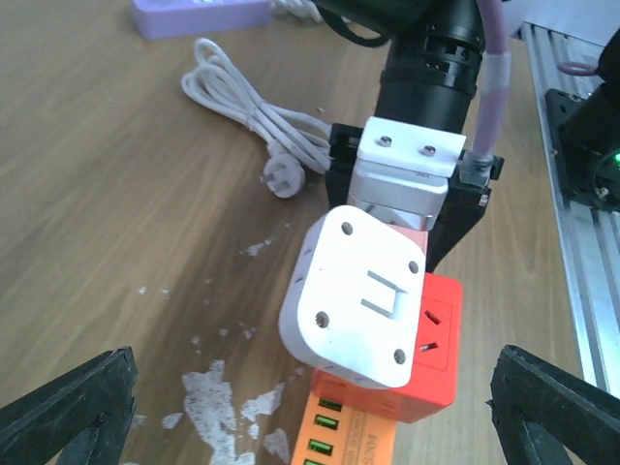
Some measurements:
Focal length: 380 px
1. Which half of the frame is the worse place to drop a tool that must not touch the purple power strip, right or left?
[A] right
[B] left
[B] left
2. If the arm must grab whichever item is horizontally nearer the right edge of the image, which does it take, the plug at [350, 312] or the purple power strip?
[A] the plug
[B] the purple power strip
[A] the plug
3. If the plug were perfectly sharp in this shot, would any blur on the purple power strip come from it being in front of the focus or behind the focus?
[A] in front of the focus
[B] behind the focus
[B] behind the focus
4. With view-space z negative in front of the camera, would the purple power strip or the plug have a z of smaller magnitude? Choose the purple power strip or the plug.
[A] the plug
[B] the purple power strip
[A] the plug
5. If the photo were flipped upside down, which of the plug or the purple power strip would end up nearer the bottom edge?
[A] the purple power strip
[B] the plug
[A] the purple power strip
